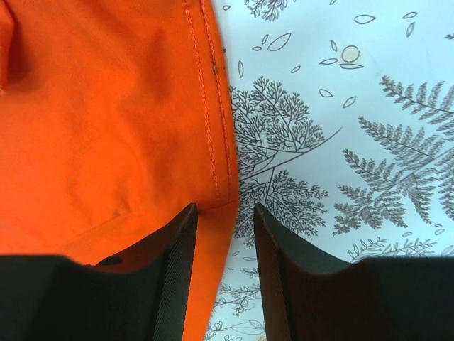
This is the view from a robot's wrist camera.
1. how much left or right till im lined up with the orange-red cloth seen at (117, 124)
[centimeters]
left: 5.6 cm
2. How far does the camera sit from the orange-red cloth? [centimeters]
14.4 cm
